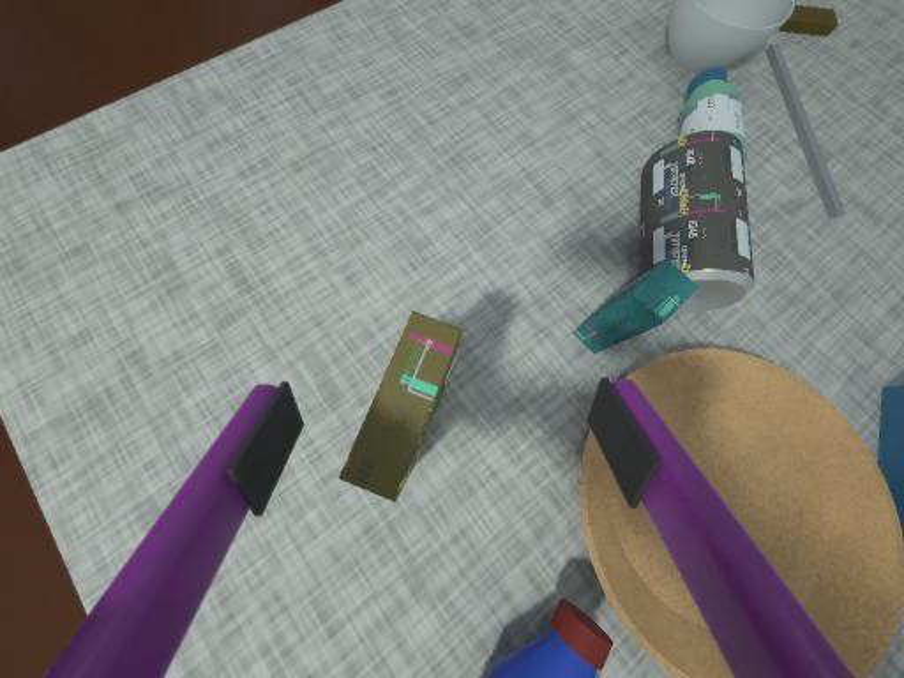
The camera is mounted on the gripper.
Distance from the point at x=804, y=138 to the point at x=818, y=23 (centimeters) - 15.9 cm
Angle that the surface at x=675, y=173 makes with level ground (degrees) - 52 degrees
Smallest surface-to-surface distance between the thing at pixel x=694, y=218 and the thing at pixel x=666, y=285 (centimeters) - 1.9 cm
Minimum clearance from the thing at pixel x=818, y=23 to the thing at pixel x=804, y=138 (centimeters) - 3.5 cm
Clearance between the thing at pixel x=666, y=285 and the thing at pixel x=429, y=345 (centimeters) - 10.1 cm
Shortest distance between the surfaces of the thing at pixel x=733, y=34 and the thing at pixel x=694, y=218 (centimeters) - 13.0 cm
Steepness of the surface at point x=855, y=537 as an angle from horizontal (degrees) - 36 degrees
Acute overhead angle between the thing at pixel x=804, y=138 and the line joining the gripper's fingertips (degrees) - 89 degrees
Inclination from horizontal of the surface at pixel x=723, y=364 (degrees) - 36 degrees
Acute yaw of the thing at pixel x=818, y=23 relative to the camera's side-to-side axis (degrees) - 5 degrees
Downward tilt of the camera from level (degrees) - 75 degrees
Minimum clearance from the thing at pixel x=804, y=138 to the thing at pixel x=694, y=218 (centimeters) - 12.4 cm
